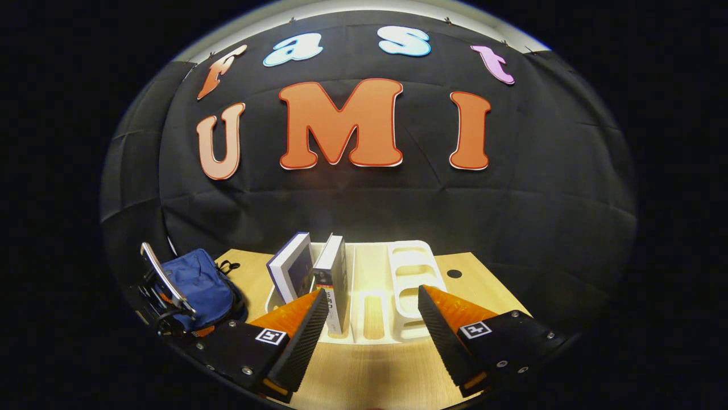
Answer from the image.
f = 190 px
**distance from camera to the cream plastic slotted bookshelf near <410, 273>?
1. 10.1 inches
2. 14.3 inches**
2

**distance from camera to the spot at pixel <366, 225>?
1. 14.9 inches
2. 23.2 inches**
2

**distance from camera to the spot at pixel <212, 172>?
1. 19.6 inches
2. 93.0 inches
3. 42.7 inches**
1

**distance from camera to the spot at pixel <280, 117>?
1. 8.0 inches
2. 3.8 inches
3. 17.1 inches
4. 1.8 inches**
3

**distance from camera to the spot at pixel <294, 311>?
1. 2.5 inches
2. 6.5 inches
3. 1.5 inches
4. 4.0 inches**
4

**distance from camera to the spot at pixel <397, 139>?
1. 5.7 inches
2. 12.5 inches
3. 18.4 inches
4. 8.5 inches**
3

